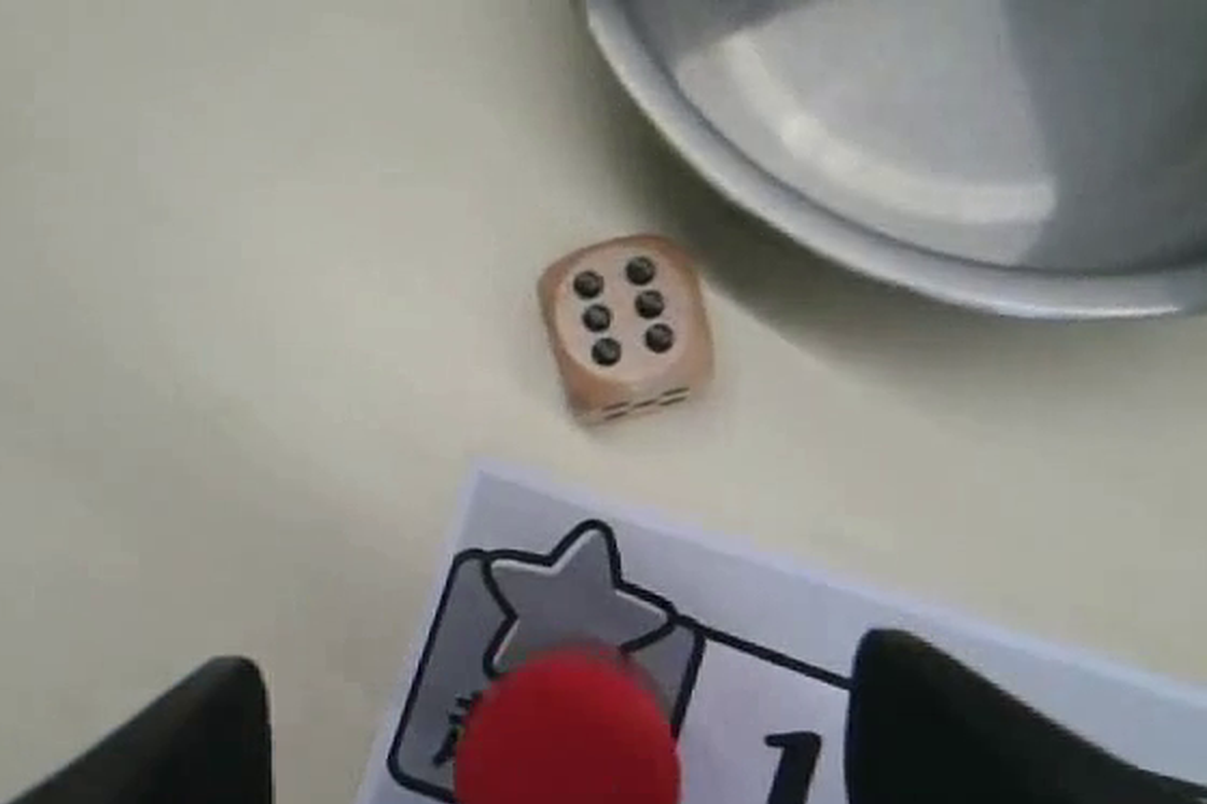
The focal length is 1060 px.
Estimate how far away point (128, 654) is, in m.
0.223
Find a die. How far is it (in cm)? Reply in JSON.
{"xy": [626, 313], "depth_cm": 19.5}
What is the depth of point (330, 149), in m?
0.234
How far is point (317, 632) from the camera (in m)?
0.221
